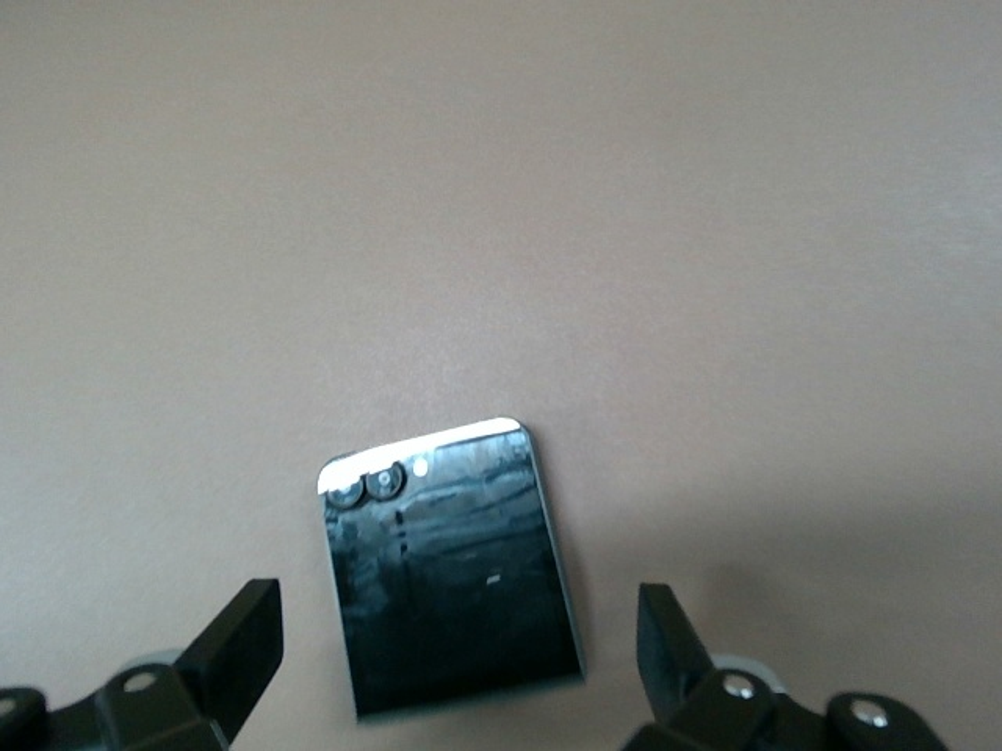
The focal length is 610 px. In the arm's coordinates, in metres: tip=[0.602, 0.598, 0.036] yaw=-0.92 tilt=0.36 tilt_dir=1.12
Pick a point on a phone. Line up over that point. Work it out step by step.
Phone: at (454, 603)
Where the gripper would land: (486, 583)
Error right in the image ~ -0.011 m
Error up in the image ~ -0.006 m
Image right, in the arm's axes = (cos(yaw), sin(yaw)) = (cos(-0.92), sin(-0.92)) = (0.606, -0.796)
Image up, in the arm's axes = (-sin(yaw), cos(yaw)) = (0.796, 0.606)
Move = error right * image right + error up * image up = -0.011 * (0.606, -0.796) + (-0.006) * (0.796, 0.606) = (-0.011, 0.005) m
Target = tip + move = (0.602, 0.598) + (-0.011, 0.005) = (0.591, 0.603) m
Distance to move = sqrt((-0.011)**2 + 0.005**2) = 0.012 m
Lined up before moving (within 0.02 m)? 0.012 < 0.02, so yes
